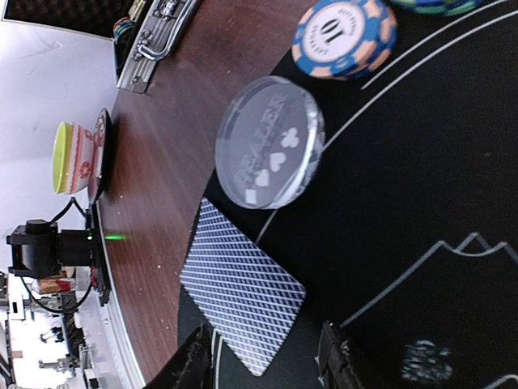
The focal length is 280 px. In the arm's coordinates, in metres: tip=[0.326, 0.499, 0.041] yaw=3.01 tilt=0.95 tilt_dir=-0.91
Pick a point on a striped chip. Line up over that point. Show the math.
Striped chip: pixel (345, 36)
Spot straight below the gripper: (299, 328)
Gap right in the picture ≈ 0.041 m
Gap up in the picture ≈ 0.107 m
Picture right, in the arm's axes = (cos(yaw), sin(yaw)) = (cos(3.01), sin(3.01)) = (-0.991, 0.131)
Picture up, in the arm's axes = (-sin(yaw), cos(yaw)) = (-0.131, -0.991)
Move = gap right · picture right + gap up · picture up = 0.041 · (-0.991, 0.131) + 0.107 · (-0.131, -0.991) = (-0.055, -0.101) m
Target = tip + move = (0.326, 0.499) + (-0.055, -0.101) = (0.271, 0.398) m
Distance to move = √((-0.055)² + (-0.101)²) = 0.115 m
Lined up before the move (within 0.02 m)? 0.115 ≥ 0.02, so no
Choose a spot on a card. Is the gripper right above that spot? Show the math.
Card: pixel (243, 284)
Spot straight below the gripper: (299, 328)
Gap right in the picture ≈ -0.033 m
Gap up in the picture ≈ 0.016 m
Picture right, in the arm's axes = (cos(yaw), sin(yaw)) = (cos(3.01), sin(3.01)) = (-0.991, 0.131)
Picture up, in the arm's axes = (-sin(yaw), cos(yaw)) = (-0.131, -0.991)
Move = gap right · picture right + gap up · picture up = -0.033 · (-0.991, 0.131) + 0.016 · (-0.131, -0.991) = (0.031, -0.020) m
Target = tip + move = (0.326, 0.499) + (0.031, -0.020) = (0.357, 0.479) m
Distance to move = √(0.031² + (-0.020)²) = 0.037 m
Lined up (within 0.02 m)? 0.037 ≥ 0.02, so no
